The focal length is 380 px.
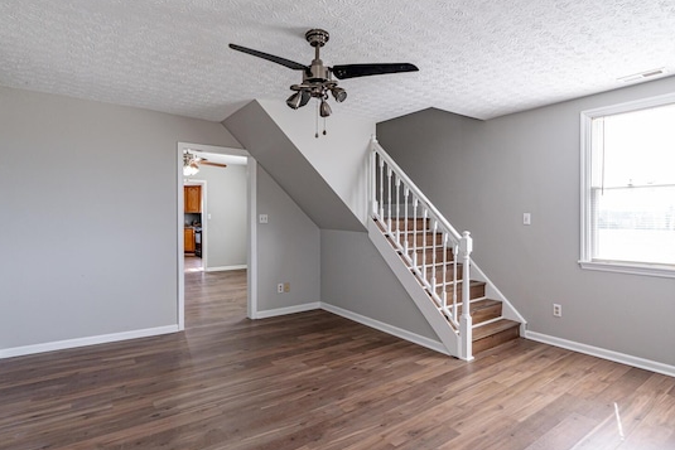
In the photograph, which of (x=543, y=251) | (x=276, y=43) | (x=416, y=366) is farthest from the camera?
(x=543, y=251)

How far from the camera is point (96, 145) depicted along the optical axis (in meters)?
3.69

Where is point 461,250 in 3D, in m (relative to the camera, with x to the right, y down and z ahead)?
(1.12, 0.23, 3.52)

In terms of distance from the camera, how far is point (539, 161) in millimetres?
3833

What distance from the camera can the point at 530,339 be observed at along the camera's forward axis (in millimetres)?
3947

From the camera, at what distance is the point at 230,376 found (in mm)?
3025

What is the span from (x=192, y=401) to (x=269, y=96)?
257 cm

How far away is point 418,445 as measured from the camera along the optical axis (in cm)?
214

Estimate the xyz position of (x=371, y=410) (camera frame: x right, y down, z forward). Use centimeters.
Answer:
(22, 120, 251)

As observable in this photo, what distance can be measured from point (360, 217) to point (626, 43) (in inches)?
104

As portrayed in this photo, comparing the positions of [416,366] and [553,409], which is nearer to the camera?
[553,409]

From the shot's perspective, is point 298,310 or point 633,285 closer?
point 633,285

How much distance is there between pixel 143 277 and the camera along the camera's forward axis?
3970 millimetres

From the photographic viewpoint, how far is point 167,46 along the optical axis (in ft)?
8.08

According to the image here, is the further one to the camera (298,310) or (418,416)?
(298,310)

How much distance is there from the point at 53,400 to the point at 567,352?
13.7 feet

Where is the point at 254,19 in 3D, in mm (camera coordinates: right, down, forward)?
(-465, -1146, 2122)

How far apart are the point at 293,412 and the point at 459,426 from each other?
103cm

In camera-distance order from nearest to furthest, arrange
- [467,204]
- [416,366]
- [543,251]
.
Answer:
[416,366]
[543,251]
[467,204]

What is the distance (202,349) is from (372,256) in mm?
2005

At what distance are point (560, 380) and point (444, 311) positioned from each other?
1.01 m

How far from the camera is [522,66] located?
2.80 metres

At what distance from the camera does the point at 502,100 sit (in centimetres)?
360
